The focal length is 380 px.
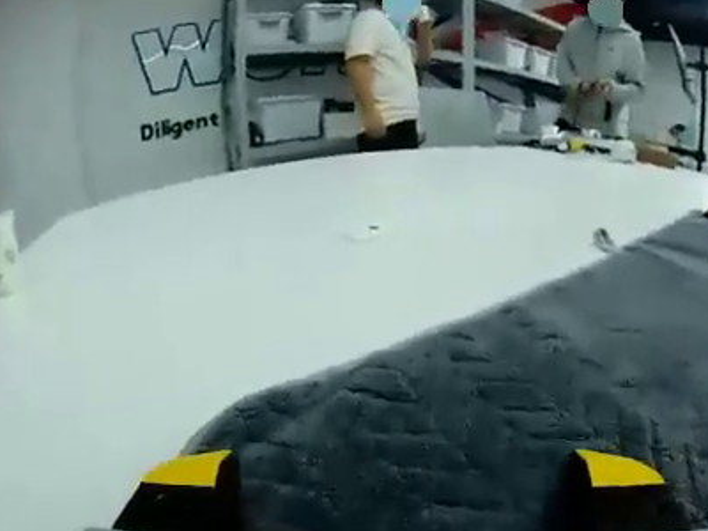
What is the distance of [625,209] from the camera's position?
42.7 centimetres

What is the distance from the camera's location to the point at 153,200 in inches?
25.21

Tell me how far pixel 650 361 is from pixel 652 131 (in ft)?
18.666

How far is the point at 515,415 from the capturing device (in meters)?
0.123

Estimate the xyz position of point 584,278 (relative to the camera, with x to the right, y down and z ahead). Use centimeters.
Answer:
(16.3, 0.7, 23.1)

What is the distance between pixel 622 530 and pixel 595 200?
53.2cm

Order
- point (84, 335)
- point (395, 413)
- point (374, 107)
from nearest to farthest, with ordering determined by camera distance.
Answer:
point (395, 413) → point (84, 335) → point (374, 107)

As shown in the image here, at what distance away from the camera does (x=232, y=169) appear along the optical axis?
7.749ft

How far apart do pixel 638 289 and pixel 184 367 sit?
0.964 ft

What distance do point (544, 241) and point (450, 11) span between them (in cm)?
313.9

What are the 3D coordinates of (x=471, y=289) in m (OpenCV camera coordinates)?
(0.075, 0.015, 0.233)

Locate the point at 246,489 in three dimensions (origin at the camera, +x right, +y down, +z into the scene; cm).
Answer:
(-3.7, 7.0, 10.2)

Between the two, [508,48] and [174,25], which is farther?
[508,48]

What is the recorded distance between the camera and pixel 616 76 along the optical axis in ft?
4.473

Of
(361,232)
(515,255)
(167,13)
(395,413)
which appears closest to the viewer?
(395,413)

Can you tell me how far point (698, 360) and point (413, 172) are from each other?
577mm

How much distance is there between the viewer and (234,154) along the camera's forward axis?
227.2cm

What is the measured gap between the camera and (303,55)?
7.210 feet

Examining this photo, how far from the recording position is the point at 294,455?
114mm

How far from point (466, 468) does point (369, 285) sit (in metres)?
0.155

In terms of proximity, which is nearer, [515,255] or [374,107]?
[515,255]

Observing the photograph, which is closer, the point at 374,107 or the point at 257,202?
the point at 257,202

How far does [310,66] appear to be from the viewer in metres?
2.386
